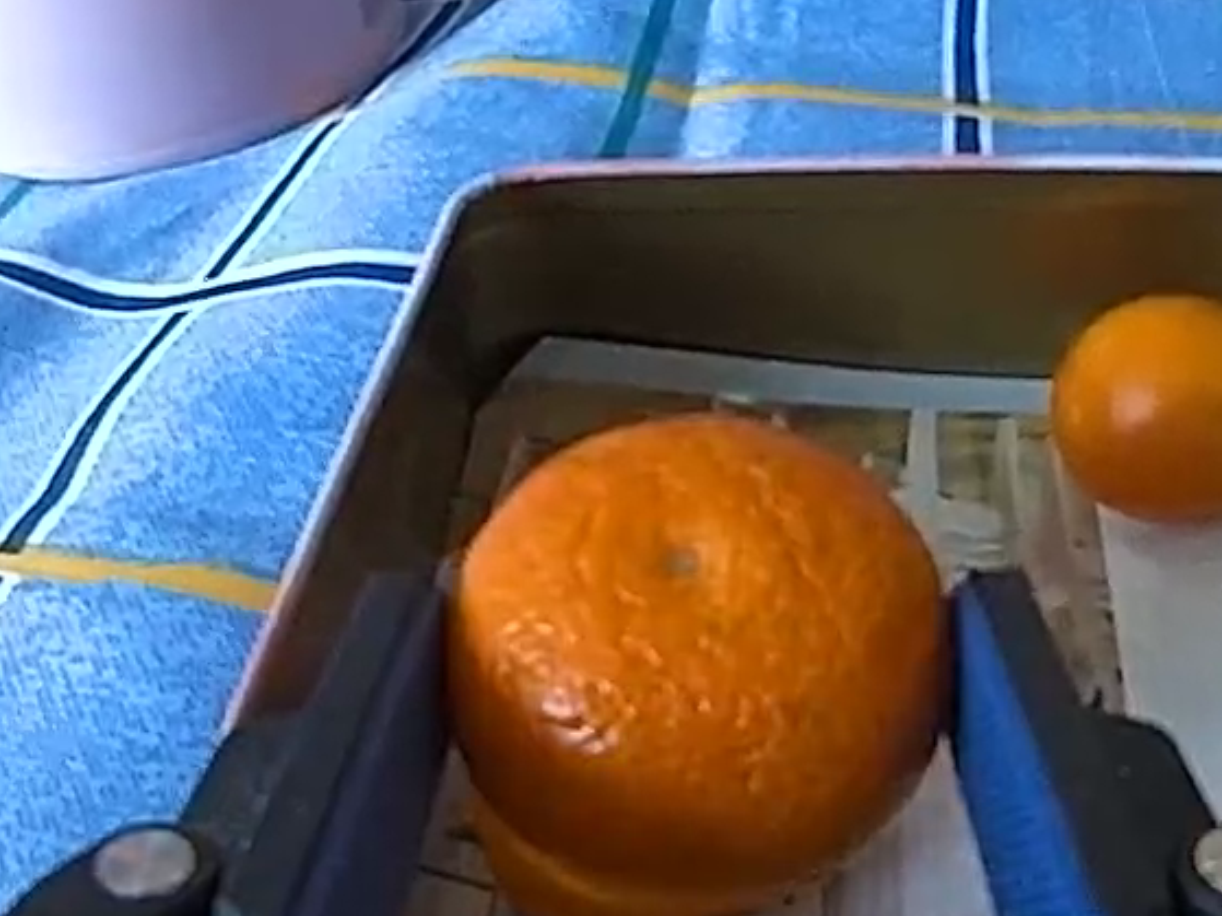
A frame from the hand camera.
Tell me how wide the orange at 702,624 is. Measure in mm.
Best guess: 42 mm.
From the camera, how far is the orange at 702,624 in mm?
It's about 104 mm away.
